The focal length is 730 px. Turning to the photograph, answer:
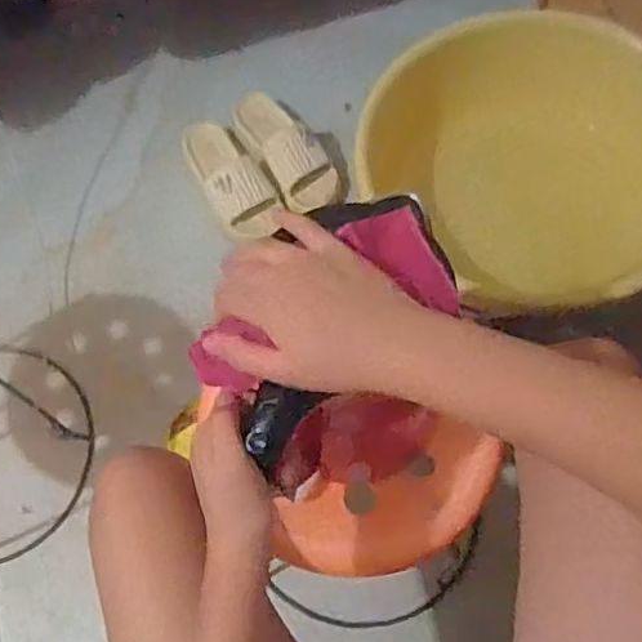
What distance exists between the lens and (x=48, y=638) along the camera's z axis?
39.63 inches

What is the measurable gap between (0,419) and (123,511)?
26.52 inches

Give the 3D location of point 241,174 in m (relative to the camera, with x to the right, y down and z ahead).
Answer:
(-0.134, -0.234, 1.181)

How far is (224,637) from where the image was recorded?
17.60 inches

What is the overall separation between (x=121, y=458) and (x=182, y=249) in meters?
0.682

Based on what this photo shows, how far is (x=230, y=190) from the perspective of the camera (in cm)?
116.8

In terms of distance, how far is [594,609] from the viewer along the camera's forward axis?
0.544 m

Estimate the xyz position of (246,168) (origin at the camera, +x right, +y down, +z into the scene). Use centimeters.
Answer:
(-12.8, -24.9, 120.2)

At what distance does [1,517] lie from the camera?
1076 mm

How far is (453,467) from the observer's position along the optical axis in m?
0.649

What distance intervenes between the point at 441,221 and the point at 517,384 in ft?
2.011

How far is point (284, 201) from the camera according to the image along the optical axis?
121.5 centimetres

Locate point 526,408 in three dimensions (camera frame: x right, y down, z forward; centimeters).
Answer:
(10.5, 4.6, 38.7)

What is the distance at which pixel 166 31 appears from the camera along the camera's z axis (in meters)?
1.278

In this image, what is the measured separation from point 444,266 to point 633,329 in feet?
3.104

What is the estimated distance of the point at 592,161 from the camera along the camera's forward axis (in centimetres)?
88.6
